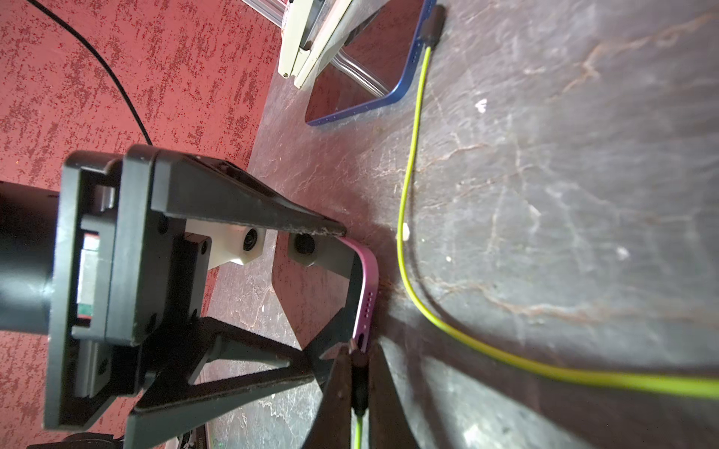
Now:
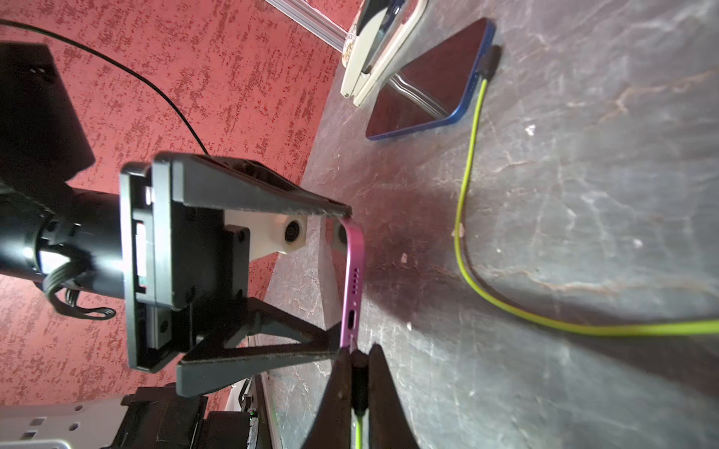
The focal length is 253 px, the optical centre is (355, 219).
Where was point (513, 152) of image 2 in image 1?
[462, 134]
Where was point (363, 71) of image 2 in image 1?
[302, 47]
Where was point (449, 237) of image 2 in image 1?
[393, 241]
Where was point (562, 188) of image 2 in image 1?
[522, 178]
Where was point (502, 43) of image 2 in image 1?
[447, 4]
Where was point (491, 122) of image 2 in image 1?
[436, 98]
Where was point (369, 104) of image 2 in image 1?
[310, 85]
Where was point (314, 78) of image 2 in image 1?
[255, 58]
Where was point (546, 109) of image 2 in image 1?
[499, 79]
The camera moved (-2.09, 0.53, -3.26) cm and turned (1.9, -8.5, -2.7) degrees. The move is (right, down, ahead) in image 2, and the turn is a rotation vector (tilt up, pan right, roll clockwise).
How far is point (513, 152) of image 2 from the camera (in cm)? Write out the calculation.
In image 1: (462, 134)
Lens distortion: small
Without the rotation = (462, 134) rotated by (-1.9, 8.5, 2.7) degrees = (512, 143)
Shift in y = 143 - 152 = -9 px, too small to triangulate
Estimated depth: about 13.3 cm
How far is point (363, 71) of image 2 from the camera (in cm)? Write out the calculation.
In image 1: (302, 47)
Lens distortion: small, but non-square pixels can throw off triangulation
Estimated depth: about 35.4 cm
